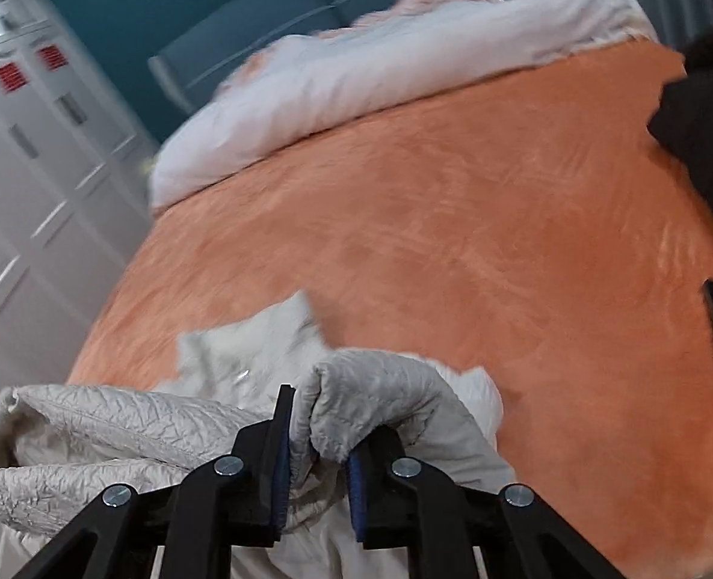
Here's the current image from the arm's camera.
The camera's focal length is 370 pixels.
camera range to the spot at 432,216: 0.48 m
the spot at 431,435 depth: 0.11 m
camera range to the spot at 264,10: 1.33 m
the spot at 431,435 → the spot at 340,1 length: 1.79 m
